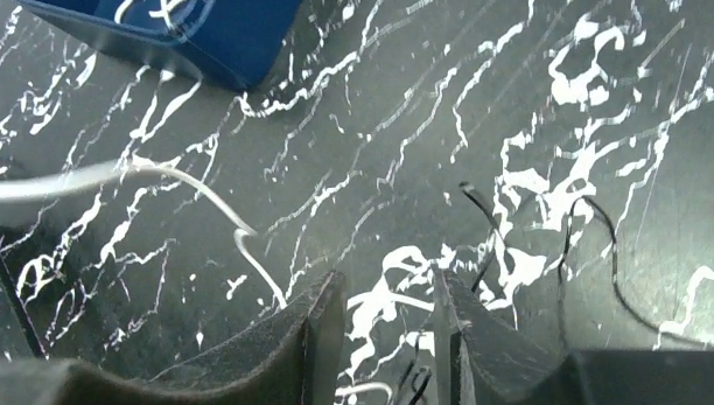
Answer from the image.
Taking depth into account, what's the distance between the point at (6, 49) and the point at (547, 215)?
46.8 cm

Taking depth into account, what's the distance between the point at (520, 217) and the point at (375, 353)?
9.0 cm

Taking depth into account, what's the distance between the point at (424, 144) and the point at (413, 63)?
4.6 cm

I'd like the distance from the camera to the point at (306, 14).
30.6 cm

